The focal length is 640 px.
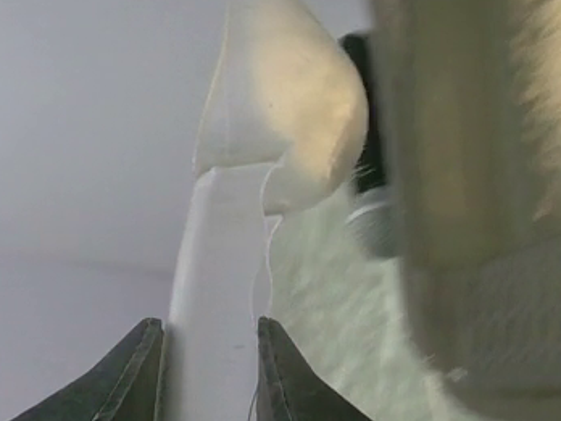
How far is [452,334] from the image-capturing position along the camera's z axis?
0.958 ft

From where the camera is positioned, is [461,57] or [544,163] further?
[461,57]

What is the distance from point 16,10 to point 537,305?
530 millimetres

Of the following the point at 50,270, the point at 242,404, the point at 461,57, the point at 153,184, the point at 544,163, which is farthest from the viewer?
the point at 50,270

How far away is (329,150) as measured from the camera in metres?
0.172

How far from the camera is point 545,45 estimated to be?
0.384 meters

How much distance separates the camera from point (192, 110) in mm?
714

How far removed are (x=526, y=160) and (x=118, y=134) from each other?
1.624ft

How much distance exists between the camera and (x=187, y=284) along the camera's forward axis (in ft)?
0.472

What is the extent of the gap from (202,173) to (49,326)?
830 mm

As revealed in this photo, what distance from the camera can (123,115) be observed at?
2.345 feet

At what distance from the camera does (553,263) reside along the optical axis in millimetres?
253

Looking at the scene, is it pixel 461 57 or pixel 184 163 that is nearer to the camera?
pixel 461 57

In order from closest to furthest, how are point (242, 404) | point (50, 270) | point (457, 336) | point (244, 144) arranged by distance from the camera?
point (242, 404) → point (244, 144) → point (457, 336) → point (50, 270)

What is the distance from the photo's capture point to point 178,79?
26.55 inches

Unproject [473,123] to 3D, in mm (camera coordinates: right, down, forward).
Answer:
(114, -51, 391)

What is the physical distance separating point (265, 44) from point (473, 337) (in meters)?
0.174

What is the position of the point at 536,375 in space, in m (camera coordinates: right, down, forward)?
(0.098, 0.064, 0.247)

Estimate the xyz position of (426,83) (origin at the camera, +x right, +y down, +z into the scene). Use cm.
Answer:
(8.4, -7.4, 38.3)

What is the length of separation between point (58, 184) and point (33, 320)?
23.0 centimetres

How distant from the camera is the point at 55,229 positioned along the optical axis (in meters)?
0.910

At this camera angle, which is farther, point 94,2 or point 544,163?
point 94,2

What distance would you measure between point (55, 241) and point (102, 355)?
0.613 ft
